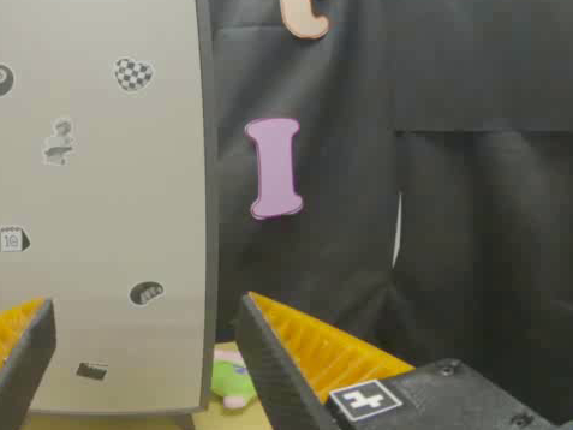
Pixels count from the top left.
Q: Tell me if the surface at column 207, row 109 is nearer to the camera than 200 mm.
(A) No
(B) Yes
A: (A) No
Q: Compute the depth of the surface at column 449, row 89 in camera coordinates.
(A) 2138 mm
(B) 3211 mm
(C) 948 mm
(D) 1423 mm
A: (C) 948 mm
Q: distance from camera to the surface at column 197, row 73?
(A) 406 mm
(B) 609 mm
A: (A) 406 mm
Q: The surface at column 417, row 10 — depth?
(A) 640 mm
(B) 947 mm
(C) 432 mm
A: (B) 947 mm
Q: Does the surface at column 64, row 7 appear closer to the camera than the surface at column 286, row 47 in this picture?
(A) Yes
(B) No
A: (A) Yes
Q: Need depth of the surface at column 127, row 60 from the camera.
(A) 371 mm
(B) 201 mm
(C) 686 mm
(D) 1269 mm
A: (A) 371 mm
